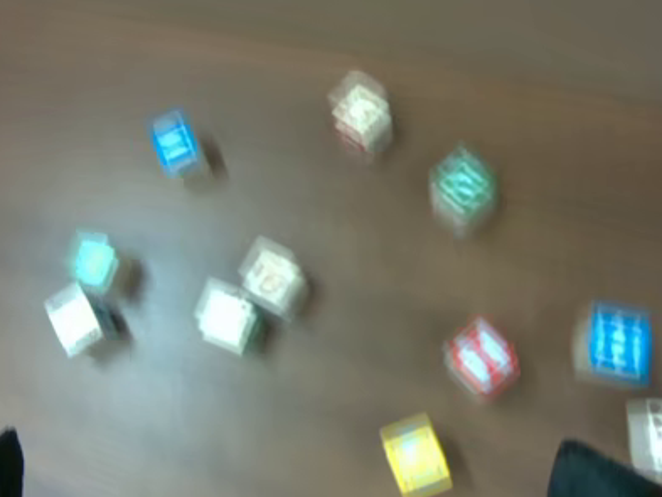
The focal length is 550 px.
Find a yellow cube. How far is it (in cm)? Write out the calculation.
Position in the image: (413, 448)
Opposite edges: (391, 467), (440, 449)
Apparent span = sqrt((440 - 391)**2 + (467 - 449)**2) = 52 px
True span ~ 3.0 cm
Distance = focal length * true span / apparent span = 550 * 3.0 / 52 = 31.7 cm
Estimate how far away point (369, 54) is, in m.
0.43
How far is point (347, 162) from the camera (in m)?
0.42
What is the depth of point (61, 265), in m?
0.44
